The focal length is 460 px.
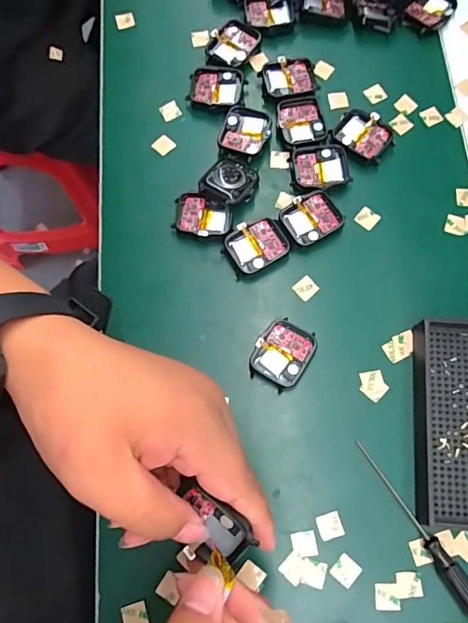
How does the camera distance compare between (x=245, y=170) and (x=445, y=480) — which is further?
(x=245, y=170)

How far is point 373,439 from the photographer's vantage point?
12.10 inches

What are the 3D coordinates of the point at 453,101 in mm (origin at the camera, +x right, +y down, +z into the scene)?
(186, -177, 398)

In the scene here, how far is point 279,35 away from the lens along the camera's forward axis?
424mm

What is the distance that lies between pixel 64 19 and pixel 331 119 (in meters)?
0.471

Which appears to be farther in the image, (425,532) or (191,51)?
(191,51)

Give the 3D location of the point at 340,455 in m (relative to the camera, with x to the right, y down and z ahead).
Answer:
(0.073, 0.099, 0.305)

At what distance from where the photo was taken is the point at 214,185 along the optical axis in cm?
35.9

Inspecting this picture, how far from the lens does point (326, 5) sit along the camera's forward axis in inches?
16.94

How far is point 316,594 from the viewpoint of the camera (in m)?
0.278

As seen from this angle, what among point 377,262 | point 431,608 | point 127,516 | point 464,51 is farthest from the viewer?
point 464,51

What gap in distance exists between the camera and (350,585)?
0.278 m

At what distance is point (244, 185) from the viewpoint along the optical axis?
1.182 ft

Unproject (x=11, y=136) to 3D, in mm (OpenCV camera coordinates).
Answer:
(-324, -253, 702)

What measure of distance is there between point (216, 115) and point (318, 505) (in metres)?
0.316

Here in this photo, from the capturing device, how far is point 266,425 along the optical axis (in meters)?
0.315

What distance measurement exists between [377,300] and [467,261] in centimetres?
7.8

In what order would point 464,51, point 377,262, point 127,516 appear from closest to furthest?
point 127,516 < point 377,262 < point 464,51

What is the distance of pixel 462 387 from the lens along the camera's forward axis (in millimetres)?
304

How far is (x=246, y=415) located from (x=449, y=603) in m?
0.174

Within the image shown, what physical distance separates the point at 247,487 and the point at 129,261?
212 millimetres

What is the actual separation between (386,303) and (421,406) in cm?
8.1

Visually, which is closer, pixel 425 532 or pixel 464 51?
pixel 425 532
